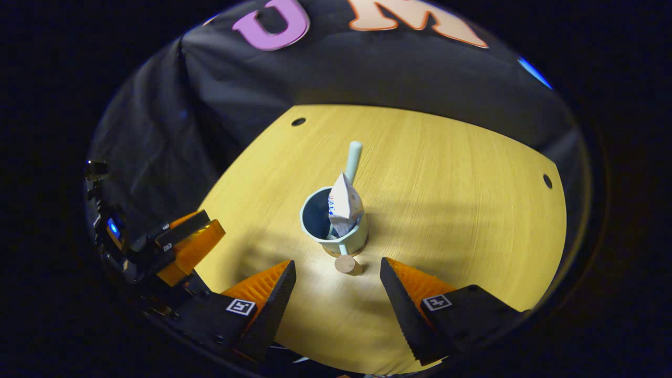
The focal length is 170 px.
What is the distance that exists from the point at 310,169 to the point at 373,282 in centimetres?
28.1

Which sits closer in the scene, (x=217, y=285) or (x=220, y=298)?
(x=220, y=298)

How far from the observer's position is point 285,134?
1.573 ft

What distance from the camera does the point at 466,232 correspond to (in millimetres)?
209

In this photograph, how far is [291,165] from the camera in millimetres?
388

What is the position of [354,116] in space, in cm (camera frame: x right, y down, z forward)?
(5.3, -26.1, 45.0)

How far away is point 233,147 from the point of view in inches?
28.03

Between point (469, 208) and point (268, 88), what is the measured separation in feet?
2.301

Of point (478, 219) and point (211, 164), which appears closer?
point (478, 219)

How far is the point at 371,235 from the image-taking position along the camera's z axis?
0.255 metres

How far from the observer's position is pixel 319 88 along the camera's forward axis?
46.9 cm

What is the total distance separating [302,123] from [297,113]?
10.5 cm

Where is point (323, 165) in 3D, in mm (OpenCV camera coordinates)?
(-28, -71, 362)

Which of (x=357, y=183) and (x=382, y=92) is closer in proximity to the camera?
(x=357, y=183)

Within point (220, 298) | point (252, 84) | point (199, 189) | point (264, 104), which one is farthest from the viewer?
point (199, 189)

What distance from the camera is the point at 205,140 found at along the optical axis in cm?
56.7

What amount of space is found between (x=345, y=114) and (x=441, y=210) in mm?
414

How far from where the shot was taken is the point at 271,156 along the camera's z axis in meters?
0.427

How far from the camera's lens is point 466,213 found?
224 millimetres

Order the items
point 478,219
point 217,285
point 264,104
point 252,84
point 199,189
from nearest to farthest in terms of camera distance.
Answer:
point 478,219 → point 217,285 → point 252,84 → point 264,104 → point 199,189

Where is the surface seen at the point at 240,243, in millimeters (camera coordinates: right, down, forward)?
(-202, 117, 299)

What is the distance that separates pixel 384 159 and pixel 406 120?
0.182 meters

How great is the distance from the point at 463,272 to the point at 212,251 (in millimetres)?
512
